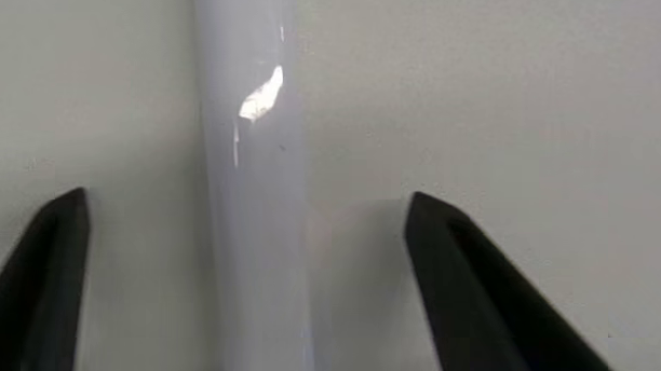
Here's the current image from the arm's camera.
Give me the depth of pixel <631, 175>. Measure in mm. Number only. 140
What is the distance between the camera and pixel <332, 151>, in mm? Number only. 127
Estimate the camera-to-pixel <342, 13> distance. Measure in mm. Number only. 128
